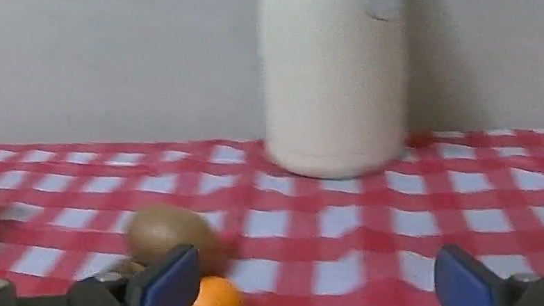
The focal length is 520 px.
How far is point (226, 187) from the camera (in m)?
0.427
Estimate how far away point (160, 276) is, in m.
0.109
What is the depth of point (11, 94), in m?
0.576
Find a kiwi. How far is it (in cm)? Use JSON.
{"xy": [157, 229], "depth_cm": 29.5}
